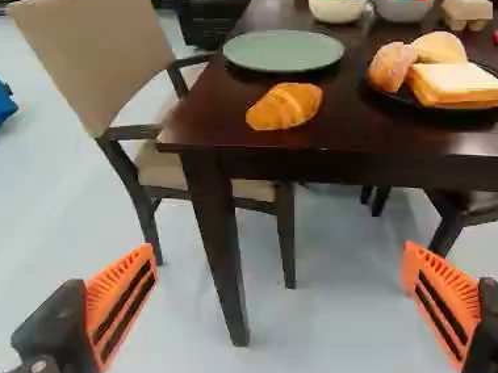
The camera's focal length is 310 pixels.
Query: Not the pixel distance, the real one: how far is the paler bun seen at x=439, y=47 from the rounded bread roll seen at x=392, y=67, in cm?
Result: Approx. 13.1 centimetres.
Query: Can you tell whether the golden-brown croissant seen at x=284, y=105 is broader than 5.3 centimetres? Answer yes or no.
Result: Yes.
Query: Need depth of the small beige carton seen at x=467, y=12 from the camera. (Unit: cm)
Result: Approx. 78.5 centimetres.
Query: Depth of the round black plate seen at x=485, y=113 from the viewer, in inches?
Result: Approx. 19.2 inches.
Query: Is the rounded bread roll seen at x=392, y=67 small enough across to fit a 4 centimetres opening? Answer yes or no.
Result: No.
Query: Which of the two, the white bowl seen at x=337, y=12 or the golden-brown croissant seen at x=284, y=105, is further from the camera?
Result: The white bowl.
